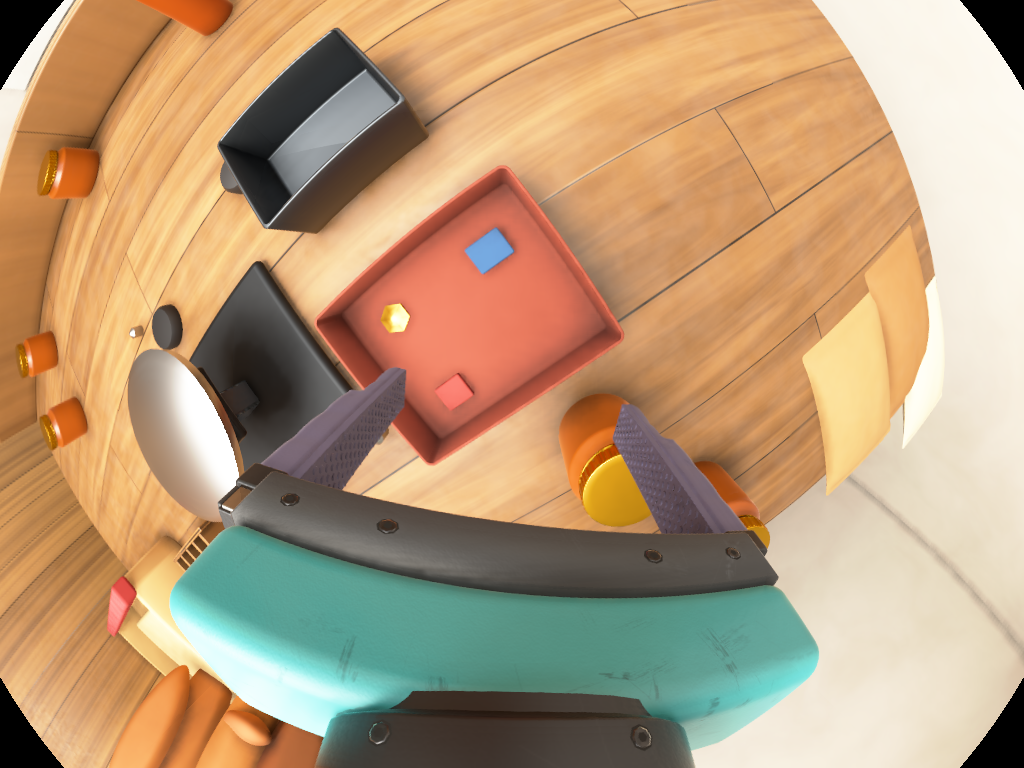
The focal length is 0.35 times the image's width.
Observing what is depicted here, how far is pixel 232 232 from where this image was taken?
310mm

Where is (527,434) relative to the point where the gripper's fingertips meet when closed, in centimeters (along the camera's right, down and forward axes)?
(1.6, 4.2, 17.8)

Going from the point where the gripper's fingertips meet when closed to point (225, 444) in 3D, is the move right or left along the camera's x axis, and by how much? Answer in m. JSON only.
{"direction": "left", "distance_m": 0.241}

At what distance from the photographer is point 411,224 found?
317 millimetres

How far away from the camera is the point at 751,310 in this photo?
0.34 metres

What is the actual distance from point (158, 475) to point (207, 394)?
6.54 inches

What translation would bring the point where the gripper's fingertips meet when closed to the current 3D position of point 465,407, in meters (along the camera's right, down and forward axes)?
(-0.049, 0.012, 0.164)

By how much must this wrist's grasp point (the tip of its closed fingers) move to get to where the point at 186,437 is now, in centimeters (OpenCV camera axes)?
(-29.7, 3.6, 1.8)

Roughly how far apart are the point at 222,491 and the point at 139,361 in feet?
0.50

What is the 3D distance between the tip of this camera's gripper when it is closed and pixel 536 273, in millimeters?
171

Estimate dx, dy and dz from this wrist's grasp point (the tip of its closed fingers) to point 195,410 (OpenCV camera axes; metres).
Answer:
(-0.269, 0.010, 0.009)

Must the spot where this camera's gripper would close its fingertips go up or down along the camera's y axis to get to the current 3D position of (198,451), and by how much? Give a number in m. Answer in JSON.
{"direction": "down", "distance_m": 0.048}

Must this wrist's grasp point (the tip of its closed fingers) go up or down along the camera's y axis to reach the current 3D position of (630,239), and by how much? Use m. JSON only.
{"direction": "up", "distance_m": 0.156}

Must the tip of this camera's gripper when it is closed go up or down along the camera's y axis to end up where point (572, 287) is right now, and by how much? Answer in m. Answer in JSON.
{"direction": "up", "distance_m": 0.106}

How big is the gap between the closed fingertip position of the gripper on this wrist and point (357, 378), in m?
0.17

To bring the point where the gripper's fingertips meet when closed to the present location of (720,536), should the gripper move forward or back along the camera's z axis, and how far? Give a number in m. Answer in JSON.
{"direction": "back", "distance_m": 0.131}

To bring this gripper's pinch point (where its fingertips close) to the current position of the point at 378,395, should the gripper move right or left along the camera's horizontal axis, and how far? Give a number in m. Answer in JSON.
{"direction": "left", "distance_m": 0.063}

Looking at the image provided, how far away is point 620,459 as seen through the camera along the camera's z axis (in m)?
0.26

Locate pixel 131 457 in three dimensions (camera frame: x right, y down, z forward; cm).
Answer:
(-79.9, 15.4, 42.5)

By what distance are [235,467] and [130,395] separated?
0.17 m
